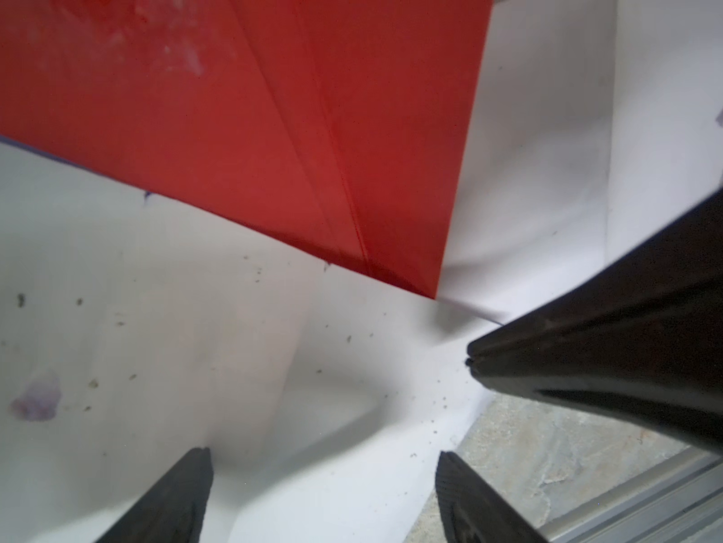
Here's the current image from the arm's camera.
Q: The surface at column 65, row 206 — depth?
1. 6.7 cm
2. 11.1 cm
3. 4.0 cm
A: 1. 6.7 cm
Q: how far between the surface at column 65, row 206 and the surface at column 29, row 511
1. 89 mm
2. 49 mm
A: 1. 89 mm
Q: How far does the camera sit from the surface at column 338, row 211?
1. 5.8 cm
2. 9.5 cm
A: 2. 9.5 cm
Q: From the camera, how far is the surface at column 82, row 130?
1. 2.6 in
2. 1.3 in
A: 1. 2.6 in
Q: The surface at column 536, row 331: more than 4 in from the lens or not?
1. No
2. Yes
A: 1. No
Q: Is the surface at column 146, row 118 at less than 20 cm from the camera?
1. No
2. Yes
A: 2. Yes
